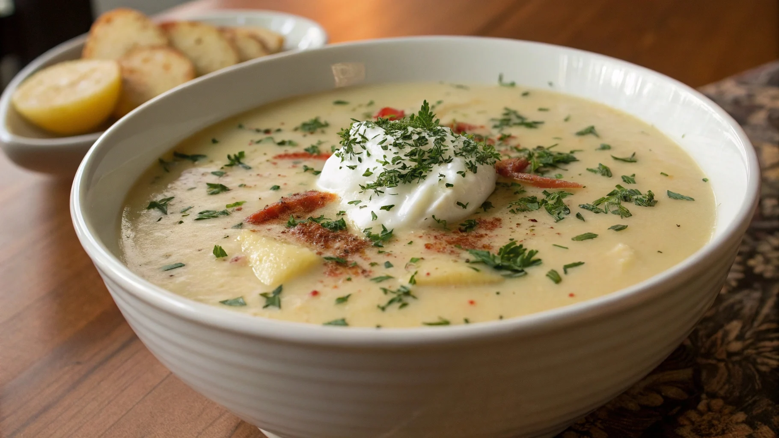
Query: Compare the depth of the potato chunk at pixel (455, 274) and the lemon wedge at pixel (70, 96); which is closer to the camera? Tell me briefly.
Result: The potato chunk is closer.
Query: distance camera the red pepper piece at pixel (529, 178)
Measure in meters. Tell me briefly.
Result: It's roughly 0.369 m from the lens.
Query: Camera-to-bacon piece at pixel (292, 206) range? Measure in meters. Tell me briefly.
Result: About 0.357 m from the camera.
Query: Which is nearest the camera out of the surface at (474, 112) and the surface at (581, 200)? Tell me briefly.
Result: The surface at (581, 200) is nearer the lens.
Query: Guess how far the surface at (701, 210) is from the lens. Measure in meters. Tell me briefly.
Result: Approximately 0.349 m.
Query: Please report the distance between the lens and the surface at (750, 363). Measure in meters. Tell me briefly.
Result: The surface at (750, 363) sits about 0.341 m away.
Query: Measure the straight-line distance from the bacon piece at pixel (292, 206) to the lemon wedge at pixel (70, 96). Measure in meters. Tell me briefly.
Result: Estimated: 0.146 m.
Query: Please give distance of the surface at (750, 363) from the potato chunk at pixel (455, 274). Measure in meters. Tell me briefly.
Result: That's roughly 0.101 m.
